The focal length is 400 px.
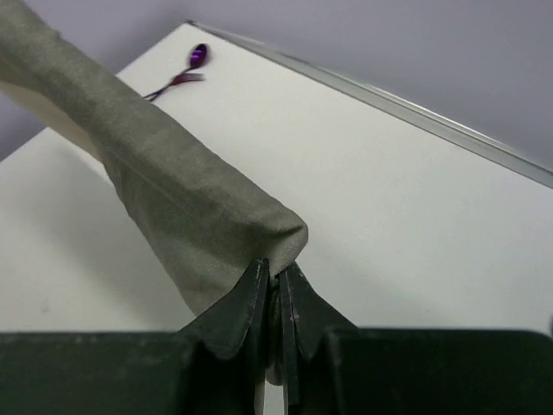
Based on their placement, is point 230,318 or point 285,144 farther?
point 285,144

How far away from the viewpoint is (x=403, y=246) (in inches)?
20.92

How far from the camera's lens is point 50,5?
0.64 metres

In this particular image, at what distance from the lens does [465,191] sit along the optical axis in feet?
1.88

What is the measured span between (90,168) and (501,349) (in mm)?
688

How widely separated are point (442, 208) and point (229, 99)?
0.40 meters

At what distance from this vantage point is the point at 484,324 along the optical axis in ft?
1.54

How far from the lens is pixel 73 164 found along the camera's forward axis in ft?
2.12

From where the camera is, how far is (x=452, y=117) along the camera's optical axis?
0.64 meters

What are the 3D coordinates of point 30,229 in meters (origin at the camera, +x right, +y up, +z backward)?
(-0.367, -0.032, -0.585)

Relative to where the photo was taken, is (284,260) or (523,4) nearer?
(284,260)

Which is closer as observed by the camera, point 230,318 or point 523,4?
point 230,318

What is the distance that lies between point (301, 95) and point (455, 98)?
9.81 inches

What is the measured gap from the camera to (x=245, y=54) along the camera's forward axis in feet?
2.53

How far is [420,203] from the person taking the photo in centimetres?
56.6

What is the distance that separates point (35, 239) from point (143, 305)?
0.21 m

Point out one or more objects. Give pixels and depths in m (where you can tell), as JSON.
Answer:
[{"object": "purple fork", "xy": [178, 79], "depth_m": 0.741}, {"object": "cloth", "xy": [156, 162]}]

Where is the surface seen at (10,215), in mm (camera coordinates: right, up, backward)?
(-409, -12, -602)
